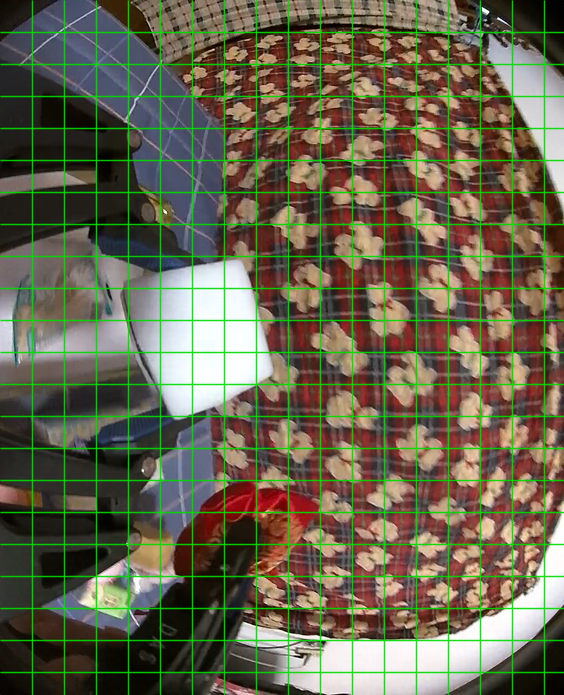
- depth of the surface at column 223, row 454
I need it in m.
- 0.462 m
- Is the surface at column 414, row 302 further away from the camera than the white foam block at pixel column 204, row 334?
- yes
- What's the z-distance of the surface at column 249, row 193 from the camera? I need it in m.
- 0.432 m
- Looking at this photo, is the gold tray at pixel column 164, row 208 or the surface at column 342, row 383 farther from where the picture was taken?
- the surface at column 342, row 383
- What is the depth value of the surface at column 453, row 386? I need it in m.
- 0.310 m
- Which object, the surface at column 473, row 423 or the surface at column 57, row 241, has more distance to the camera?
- the surface at column 473, row 423
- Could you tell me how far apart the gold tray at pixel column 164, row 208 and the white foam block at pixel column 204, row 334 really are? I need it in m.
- 0.243 m
